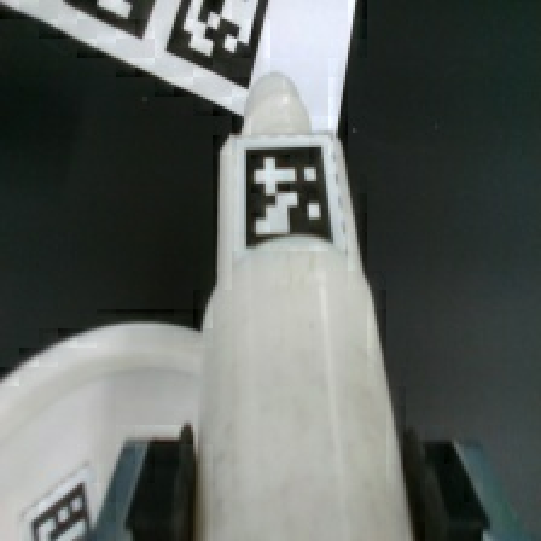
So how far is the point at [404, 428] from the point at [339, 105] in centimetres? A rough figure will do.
10
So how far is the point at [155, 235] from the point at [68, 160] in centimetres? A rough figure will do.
5
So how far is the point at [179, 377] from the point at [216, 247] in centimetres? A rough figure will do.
4
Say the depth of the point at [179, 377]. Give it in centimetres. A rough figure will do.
15
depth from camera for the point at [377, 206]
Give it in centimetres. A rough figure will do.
19
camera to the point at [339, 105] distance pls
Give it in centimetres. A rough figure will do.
21
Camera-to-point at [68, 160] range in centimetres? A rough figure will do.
18
